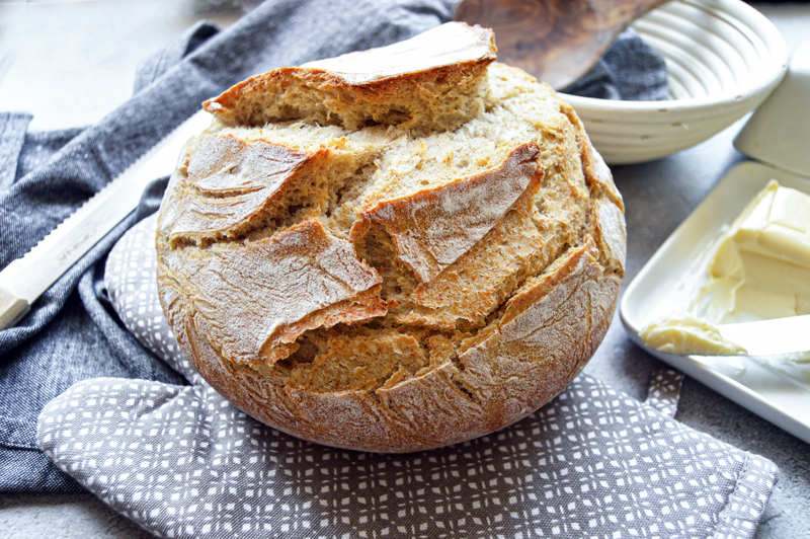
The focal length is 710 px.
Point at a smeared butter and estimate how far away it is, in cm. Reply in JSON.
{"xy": [687, 336], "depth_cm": 37.0}
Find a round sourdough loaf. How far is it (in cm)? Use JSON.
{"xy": [392, 246], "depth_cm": 30.8}
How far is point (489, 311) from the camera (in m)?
0.310
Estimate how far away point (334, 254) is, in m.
0.305
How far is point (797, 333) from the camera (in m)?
0.367
